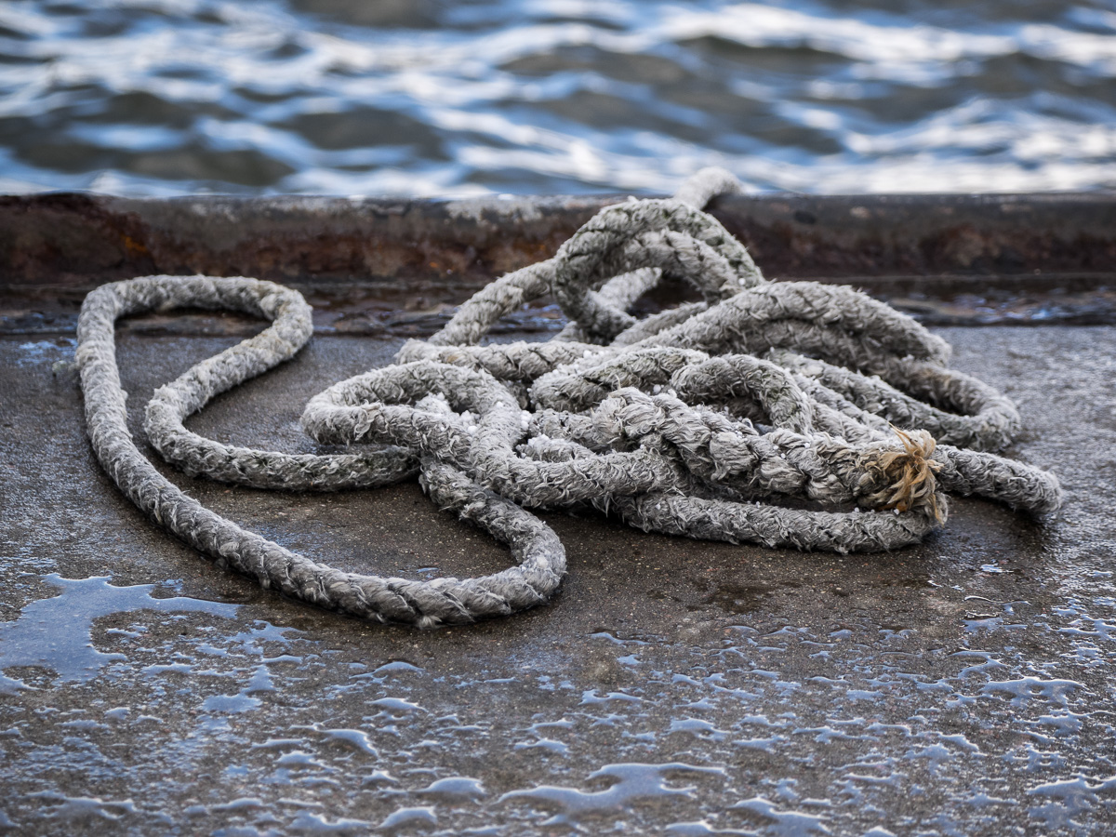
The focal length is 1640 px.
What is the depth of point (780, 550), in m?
1.343
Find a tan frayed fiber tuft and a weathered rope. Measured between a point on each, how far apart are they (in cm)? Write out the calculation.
Tan frayed fiber tuft: at (909, 475), depth ≈ 130.3 cm
Weathered rope: at (586, 418), depth ≈ 140.5 cm
Difference across the image ≈ 25.8 cm
Depth difference = 140.5 − 130.3 = 10.2 cm
Straight-line distance = √(difference across the image² + depth difference²) = √(25.8² + 10.2²) = 27.7 cm
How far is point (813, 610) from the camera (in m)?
1.262
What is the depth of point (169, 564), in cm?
130.7
